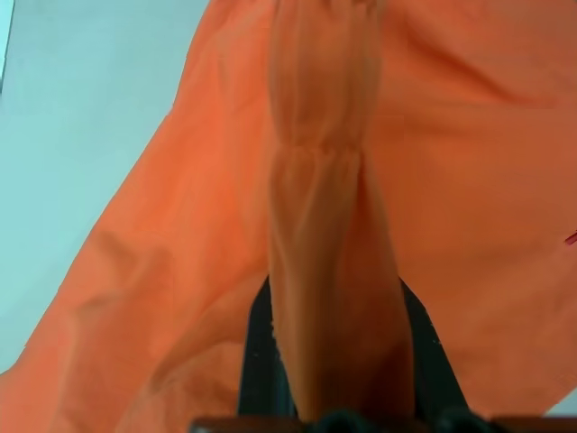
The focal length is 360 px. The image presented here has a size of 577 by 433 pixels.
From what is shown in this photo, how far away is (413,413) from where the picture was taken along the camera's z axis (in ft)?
0.208

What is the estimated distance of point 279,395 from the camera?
0.060 meters

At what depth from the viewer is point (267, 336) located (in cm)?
6.9

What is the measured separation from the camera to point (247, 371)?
2.43 inches

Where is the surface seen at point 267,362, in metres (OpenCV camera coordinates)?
(-0.004, 0.026, 0.064)

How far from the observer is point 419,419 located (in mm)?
60

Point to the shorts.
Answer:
[334, 271]

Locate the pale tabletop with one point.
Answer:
[82,135]

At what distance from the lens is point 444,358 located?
0.221 ft

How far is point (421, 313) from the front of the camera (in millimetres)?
73

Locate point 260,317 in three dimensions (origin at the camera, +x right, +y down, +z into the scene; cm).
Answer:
(-0.6, 2.1, 7.3)

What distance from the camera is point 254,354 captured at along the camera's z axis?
0.214ft

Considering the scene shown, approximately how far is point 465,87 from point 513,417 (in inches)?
5.39
